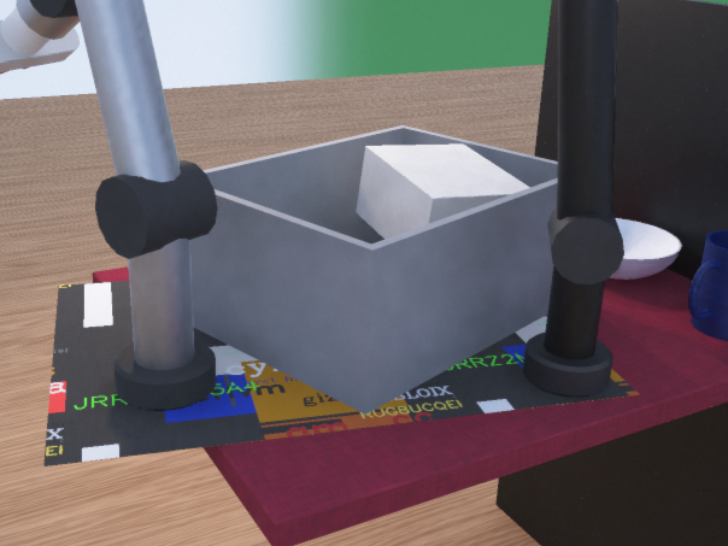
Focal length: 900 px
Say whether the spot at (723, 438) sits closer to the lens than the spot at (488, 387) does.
no
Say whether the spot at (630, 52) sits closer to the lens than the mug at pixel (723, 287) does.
no
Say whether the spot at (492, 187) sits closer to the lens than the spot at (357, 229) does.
yes
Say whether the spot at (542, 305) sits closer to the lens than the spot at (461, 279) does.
no
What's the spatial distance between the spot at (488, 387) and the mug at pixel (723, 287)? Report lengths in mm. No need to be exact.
320
